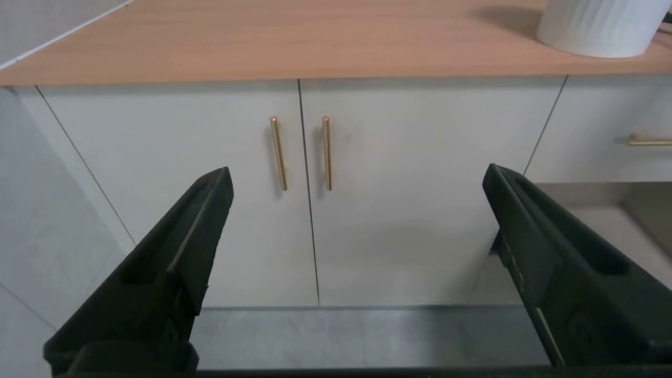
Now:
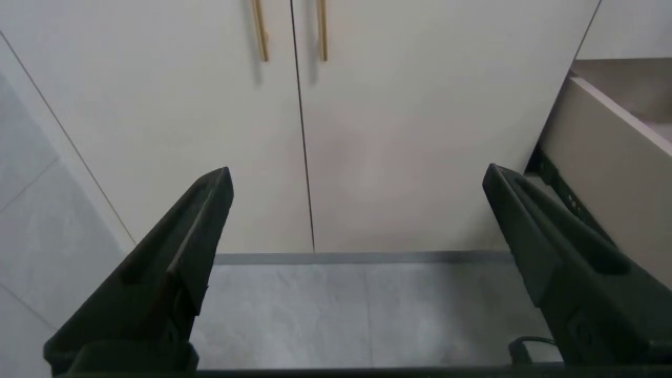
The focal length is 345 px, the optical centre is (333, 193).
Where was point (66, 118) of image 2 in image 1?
[125, 219]
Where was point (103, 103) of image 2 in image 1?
[155, 210]
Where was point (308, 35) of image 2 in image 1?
[317, 169]
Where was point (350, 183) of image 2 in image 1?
[349, 259]
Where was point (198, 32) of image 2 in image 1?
[234, 168]
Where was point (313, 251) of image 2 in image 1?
[318, 304]
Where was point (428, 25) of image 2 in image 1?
[409, 163]
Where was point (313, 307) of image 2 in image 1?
[317, 349]
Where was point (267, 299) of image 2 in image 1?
[278, 342]
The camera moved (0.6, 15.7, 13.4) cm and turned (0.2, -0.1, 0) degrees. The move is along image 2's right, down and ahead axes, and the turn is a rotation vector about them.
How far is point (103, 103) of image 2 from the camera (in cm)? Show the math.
Match in image 1: (155, 210)
Lens distortion: small
With the camera's turn undone = (155, 210) rotated by (-0.2, 0.1, 0) degrees = (156, 211)
Disparity in y = 211 - 103 = 108 px
Pixels from centre = 211 - 193 = 18 px
Depth = (focal length * move down - pixels from centre * move ahead) / disparity = (345 * 15.7 - 18 * 13.4) / 108 = (5416.5 - 241.2) / 108 = 5175.3 / 108 = 47.9 cm
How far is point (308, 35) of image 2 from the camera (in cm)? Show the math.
Match in image 1: (317, 169)
Lens distortion: small
With the camera's turn undone = (317, 169) rotated by (-0.2, 0.1, 0) degrees = (318, 170)
Disparity in y = 170 - 35 = 135 px
Pixels from centre = 170 - 193 = -23 px
Depth = (focal length * move down - pixels from centre * move ahead) / disparity = (345 * 15.7 - (-23) * 13.4) / 135 = (5416.5 - (-308.2)) / 135 = 5724.7 / 135 = 42.4 cm
